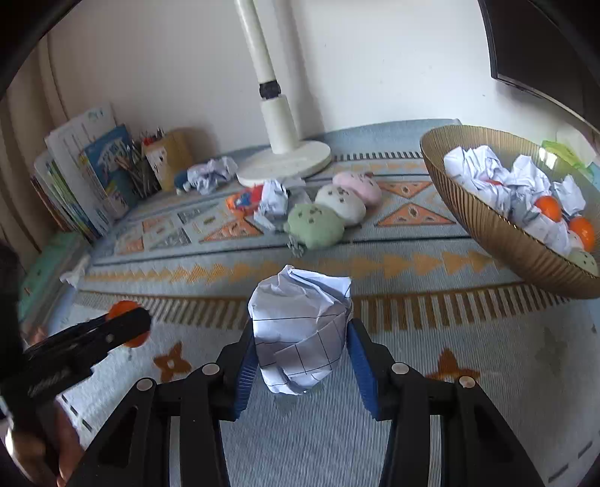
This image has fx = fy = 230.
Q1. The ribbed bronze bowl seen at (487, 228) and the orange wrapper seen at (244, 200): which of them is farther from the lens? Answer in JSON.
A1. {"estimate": "orange wrapper"}

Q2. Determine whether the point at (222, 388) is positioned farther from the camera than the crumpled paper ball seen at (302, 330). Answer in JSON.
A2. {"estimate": false}

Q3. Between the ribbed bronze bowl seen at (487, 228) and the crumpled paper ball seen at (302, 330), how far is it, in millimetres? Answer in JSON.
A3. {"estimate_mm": 125}

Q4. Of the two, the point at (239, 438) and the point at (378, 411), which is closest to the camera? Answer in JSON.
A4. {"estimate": "point at (378, 411)"}

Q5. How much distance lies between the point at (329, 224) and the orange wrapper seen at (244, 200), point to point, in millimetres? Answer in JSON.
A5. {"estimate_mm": 114}

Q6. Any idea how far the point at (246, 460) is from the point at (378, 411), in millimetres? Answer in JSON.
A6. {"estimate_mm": 96}

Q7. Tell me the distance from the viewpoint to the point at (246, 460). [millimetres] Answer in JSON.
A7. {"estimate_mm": 98}

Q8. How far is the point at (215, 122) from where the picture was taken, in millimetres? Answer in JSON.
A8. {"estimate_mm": 391}

